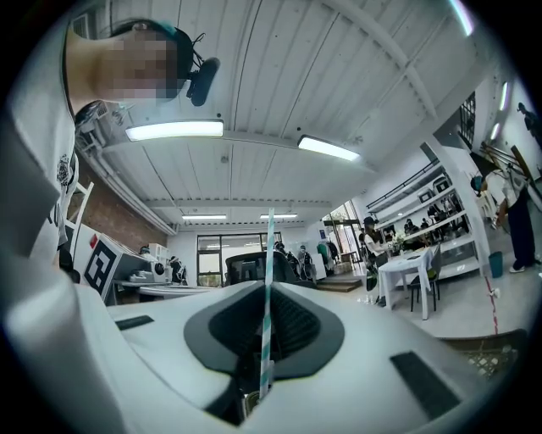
**Question:** i need the depth for pixel (196, 199)
**Answer:** I'd estimate 2.8 meters.

**Question:** does the camera sit more than 0.7 meters from pixel (172, 163)
**Answer:** yes

**Question:** What depth would a depth sensor at the camera report for pixel (204, 247)?
**Answer:** 4.3 meters, roughly.

**Question:** how far apart pixel (172, 163) and pixel (277, 177)
**Answer:** I get 1.9 meters.

**Question:** What is the depth value of pixel (184, 276)?
**Answer:** It's about 2.5 meters away.

**Question:** Tell me how far into the scene pixel (263, 234) sits, measured from the camera.
**Answer:** About 5.0 meters.

**Question:** Give me the depth of pixel (277, 177).
**Answer:** It's about 2.5 meters away.

